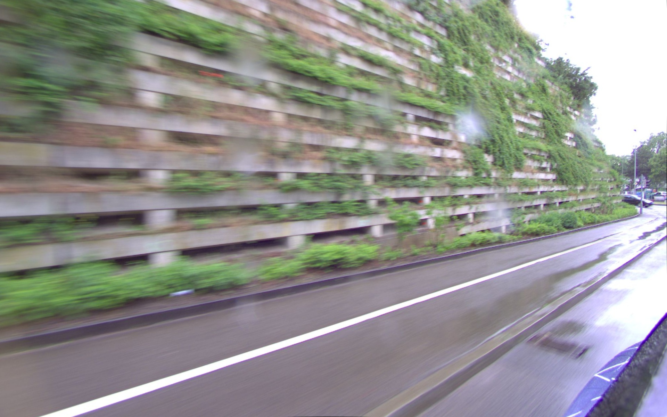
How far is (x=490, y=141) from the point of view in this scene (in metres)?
13.0

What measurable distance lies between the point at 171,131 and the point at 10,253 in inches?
102

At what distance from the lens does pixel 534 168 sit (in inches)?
627

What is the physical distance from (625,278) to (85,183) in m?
9.48

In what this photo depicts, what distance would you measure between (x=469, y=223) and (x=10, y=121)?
35.5ft

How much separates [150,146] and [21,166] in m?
1.49

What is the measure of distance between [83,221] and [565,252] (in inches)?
416

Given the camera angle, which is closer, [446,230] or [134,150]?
[134,150]

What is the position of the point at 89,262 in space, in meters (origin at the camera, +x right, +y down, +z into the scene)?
(-3.26, 0.77, 4.70)

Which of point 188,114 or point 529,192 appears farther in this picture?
point 529,192

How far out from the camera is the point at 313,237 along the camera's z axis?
23.7 ft

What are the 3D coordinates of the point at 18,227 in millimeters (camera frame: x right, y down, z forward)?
(-3830, 270, 4254)

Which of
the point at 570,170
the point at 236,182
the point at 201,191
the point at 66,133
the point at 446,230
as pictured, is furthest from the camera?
the point at 570,170

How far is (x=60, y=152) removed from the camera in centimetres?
436

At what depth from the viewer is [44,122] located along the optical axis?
444 centimetres

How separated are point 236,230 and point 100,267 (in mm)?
1921

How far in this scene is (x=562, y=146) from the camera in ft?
62.3

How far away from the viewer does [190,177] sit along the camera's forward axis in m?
5.49

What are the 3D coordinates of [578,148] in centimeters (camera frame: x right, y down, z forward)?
(1669, -363, 2302)

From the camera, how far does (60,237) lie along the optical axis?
13.8ft

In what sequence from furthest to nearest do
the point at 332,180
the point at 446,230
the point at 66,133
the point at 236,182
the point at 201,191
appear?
the point at 446,230 → the point at 332,180 → the point at 236,182 → the point at 201,191 → the point at 66,133

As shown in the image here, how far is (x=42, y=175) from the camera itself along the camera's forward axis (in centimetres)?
436

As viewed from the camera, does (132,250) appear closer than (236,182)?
Yes
